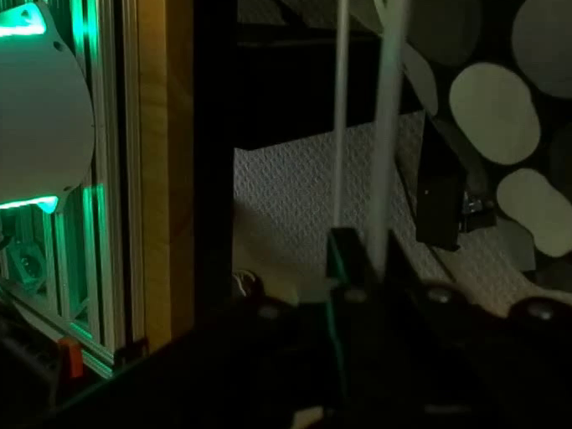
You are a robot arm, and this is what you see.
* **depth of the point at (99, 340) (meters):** 0.592
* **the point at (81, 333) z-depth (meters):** 0.609
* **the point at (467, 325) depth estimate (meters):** 0.119
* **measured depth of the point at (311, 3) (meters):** 1.237
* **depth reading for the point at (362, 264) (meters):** 0.146
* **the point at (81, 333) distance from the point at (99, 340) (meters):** 0.029
